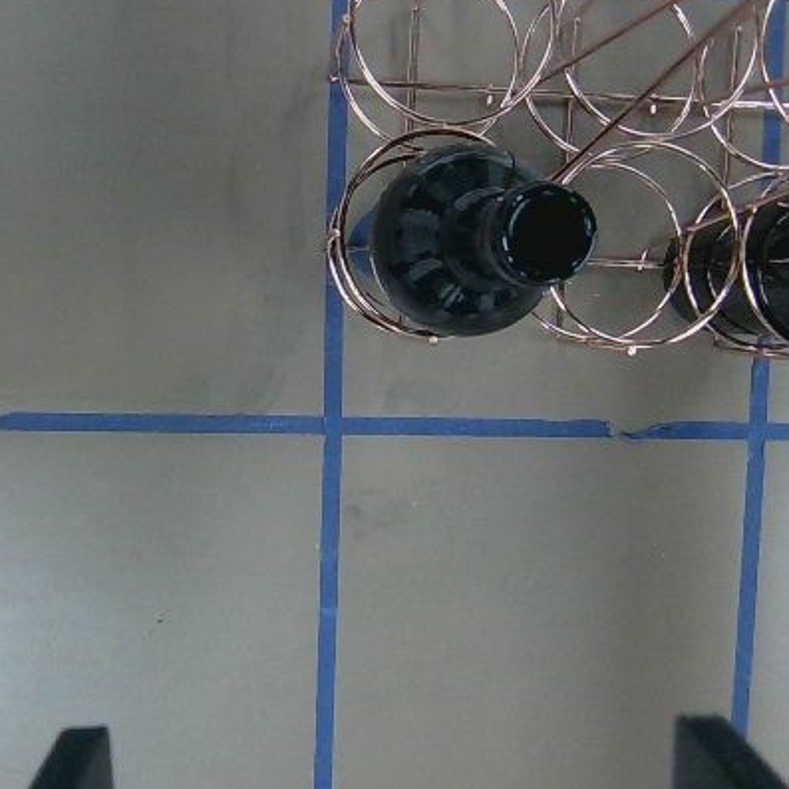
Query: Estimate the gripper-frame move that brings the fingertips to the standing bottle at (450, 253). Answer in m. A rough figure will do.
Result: 0.03 m right / 0.09 m up / 0.15 m forward
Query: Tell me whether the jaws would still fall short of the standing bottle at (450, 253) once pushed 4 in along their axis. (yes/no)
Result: yes
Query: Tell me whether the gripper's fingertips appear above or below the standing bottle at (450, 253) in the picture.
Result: below
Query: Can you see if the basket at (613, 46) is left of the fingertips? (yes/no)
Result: no
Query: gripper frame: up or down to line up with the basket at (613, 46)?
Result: up
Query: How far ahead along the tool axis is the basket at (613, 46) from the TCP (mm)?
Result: 354 mm
